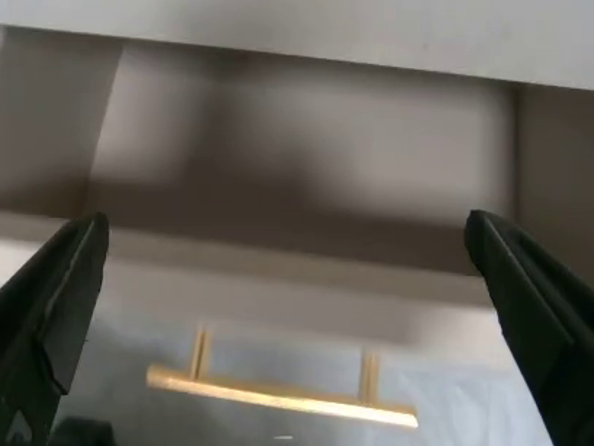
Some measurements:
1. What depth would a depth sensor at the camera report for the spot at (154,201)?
36 centimeters
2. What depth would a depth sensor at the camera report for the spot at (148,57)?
37 centimeters
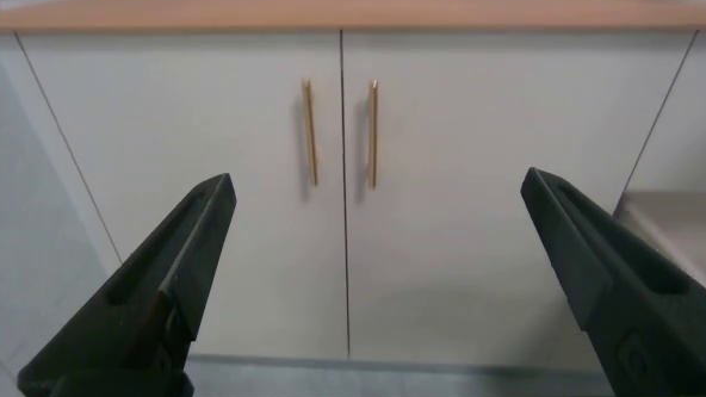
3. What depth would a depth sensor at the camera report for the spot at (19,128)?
52 centimeters
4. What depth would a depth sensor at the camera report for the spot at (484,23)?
43 centimeters
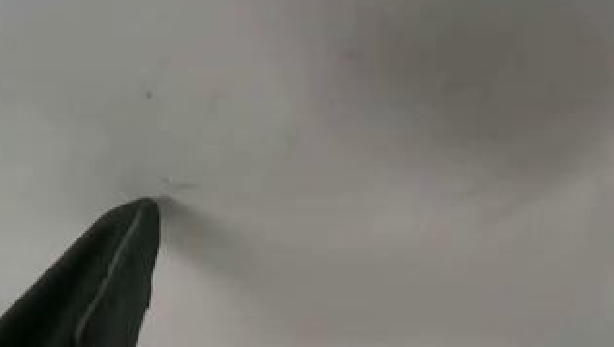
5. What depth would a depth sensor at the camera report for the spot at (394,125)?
12 centimeters
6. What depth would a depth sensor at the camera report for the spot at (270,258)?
17 centimeters
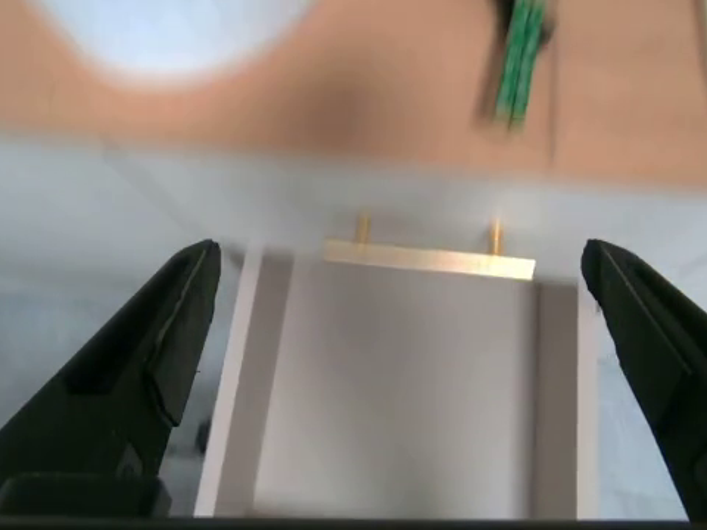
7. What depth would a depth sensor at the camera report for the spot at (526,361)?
59 centimeters
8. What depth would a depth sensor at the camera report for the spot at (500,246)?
35 centimeters
